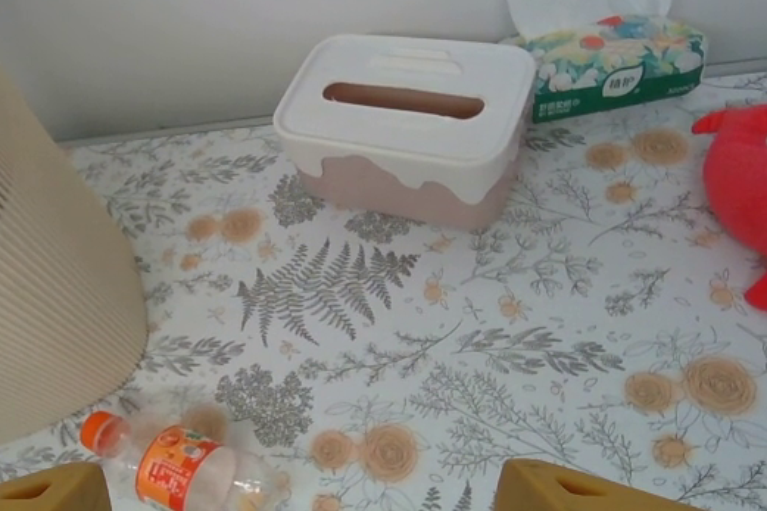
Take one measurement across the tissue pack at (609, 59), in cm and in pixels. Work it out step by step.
True span ~ 7.1 cm
Edges: (601, 20), (619, 107)
Apparent span = sqrt((619 - 601)**2 + (107 - 20)**2) = 89 px
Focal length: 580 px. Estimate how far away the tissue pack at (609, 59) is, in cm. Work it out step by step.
Distance from the camera = focal length * true span / apparent span = 580 * 7.1 / 89 = 46.3 cm
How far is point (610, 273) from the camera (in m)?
0.425
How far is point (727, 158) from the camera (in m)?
0.402
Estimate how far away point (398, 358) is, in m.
0.437
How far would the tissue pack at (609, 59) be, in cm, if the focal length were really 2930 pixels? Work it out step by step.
Distance from the camera = focal length * true span / apparent span = 2930 * 7.1 / 89 = 233.7 cm
